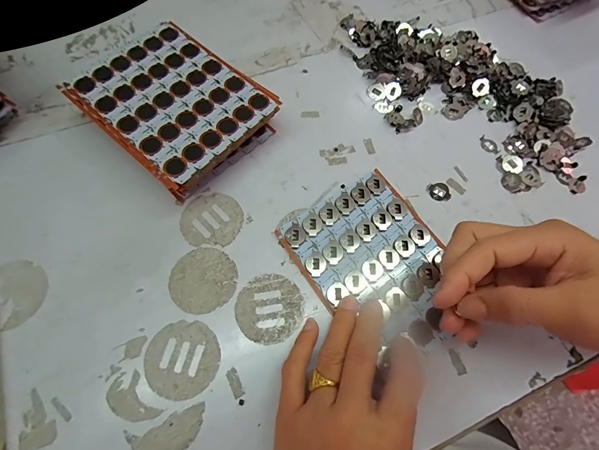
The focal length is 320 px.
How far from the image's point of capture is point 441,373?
0.24m

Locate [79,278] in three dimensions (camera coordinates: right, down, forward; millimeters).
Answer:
(-178, 43, 258)

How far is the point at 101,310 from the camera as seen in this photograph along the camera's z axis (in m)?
0.25

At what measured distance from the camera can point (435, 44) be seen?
14.46 inches

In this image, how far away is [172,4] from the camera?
0.39m

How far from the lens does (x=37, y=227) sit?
0.898 feet

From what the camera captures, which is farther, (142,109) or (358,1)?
(358,1)

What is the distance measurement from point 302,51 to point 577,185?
0.32 meters

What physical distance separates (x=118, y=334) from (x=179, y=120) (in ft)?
0.58

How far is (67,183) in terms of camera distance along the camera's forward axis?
0.29 m

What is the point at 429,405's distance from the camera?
23.4cm

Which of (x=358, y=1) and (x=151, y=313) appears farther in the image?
(x=358, y=1)

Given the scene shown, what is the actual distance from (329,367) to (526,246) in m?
0.14

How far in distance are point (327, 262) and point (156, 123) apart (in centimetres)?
18.4

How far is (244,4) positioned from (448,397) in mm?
468

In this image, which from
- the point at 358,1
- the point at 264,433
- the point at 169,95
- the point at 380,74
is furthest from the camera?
the point at 358,1

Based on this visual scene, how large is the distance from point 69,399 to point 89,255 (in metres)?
0.11

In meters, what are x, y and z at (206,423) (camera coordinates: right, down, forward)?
(-0.065, 0.138, 0.223)

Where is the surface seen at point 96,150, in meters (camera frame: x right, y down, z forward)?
(-0.195, -0.072, 0.306)

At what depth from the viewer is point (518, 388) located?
0.24 m

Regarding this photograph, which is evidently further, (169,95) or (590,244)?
(169,95)

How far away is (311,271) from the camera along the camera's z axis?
262 millimetres

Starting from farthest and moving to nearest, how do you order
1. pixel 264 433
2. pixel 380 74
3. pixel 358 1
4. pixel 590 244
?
pixel 358 1, pixel 380 74, pixel 264 433, pixel 590 244
